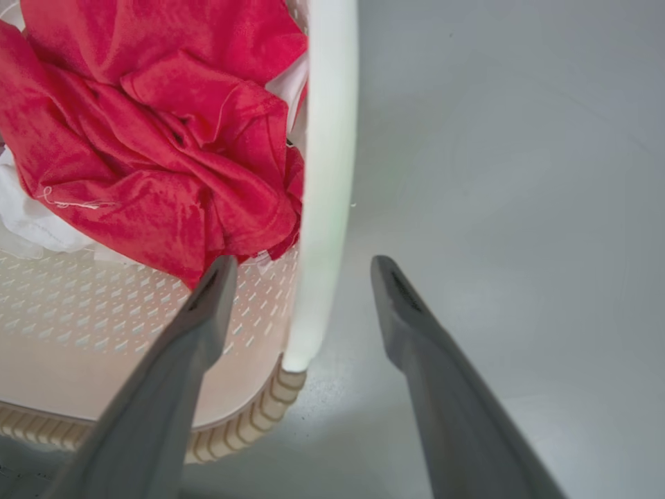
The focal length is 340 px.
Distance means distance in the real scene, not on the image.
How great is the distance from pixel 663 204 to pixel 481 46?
0.17m

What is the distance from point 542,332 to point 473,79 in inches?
8.24

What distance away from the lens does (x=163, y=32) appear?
0.16 meters

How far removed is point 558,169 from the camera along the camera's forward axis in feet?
0.81

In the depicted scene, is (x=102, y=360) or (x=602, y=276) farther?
(x=602, y=276)

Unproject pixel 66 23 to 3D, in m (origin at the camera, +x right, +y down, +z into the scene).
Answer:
(-0.140, -0.120, 0.161)

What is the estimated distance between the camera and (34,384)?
0.15 meters

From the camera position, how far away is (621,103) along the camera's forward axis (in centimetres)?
22.9

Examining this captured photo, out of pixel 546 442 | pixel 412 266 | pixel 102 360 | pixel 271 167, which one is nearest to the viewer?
pixel 102 360

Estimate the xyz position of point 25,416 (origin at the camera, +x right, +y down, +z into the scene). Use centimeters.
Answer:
(-13.1, 7.2, 13.0)

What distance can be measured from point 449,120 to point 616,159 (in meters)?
0.12

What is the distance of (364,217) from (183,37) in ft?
0.54

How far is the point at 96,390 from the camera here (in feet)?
0.50

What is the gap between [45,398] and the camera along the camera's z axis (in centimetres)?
14.0

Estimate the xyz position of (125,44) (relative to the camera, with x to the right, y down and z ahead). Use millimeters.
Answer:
(-105, -104, 159)

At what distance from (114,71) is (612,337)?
40.6cm

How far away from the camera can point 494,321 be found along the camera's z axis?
297 mm

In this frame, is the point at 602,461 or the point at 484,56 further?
the point at 602,461

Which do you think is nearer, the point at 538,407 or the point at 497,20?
the point at 497,20

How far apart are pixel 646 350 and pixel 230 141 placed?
37.2cm

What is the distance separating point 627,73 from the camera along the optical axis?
22.3 cm

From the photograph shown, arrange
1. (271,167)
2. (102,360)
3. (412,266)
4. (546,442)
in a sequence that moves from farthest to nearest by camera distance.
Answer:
(546,442), (412,266), (271,167), (102,360)

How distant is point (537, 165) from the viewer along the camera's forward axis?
246 millimetres
